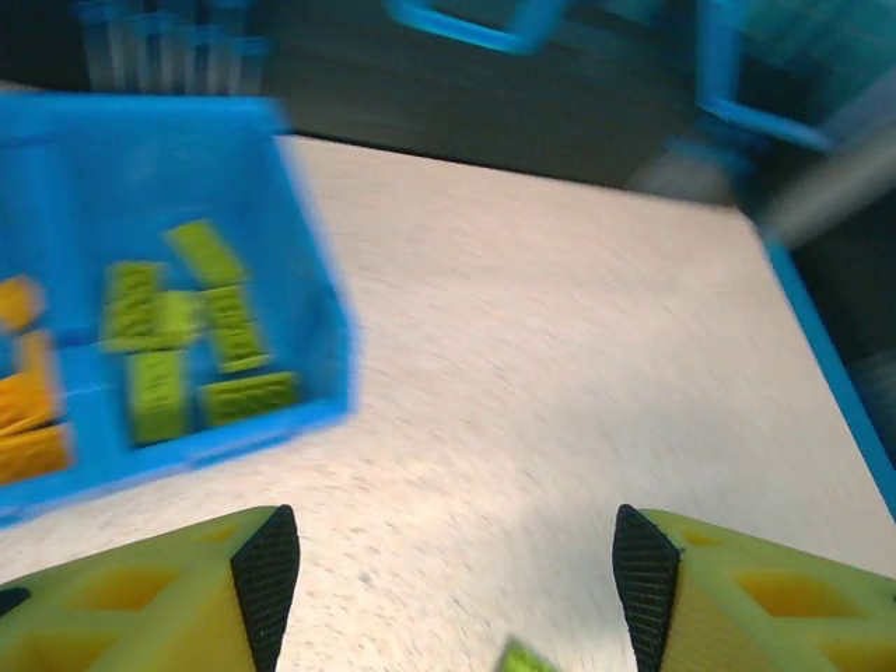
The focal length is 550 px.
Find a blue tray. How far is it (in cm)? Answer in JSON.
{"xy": [104, 171], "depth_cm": 38.6}
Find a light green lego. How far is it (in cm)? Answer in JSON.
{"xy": [198, 244], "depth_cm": 43.9}
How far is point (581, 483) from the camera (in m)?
0.496
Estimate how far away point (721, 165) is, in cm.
71.9
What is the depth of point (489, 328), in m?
0.537
